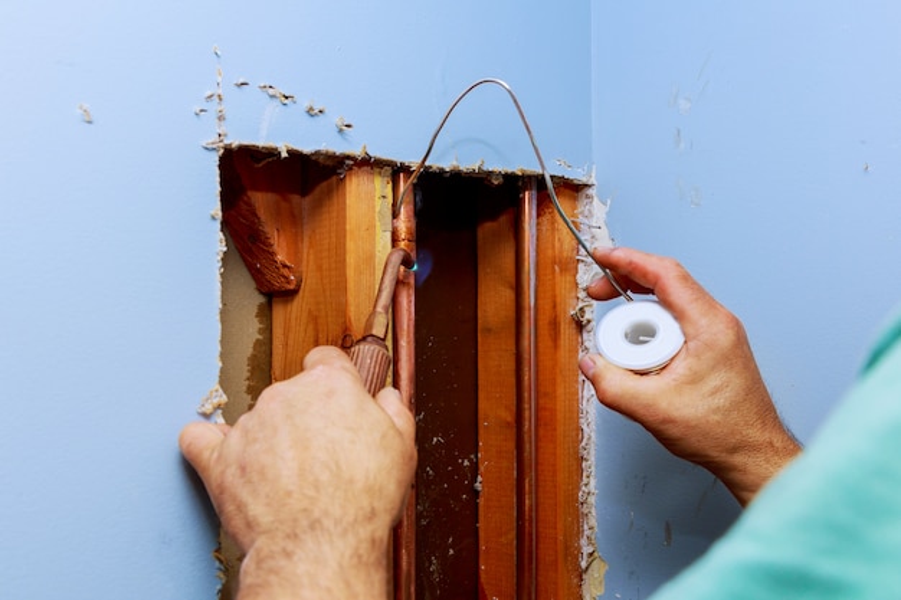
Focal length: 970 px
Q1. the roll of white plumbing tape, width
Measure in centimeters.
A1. 6.0 centimetres.

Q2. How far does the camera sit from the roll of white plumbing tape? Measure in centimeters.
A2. 66.8 centimetres.

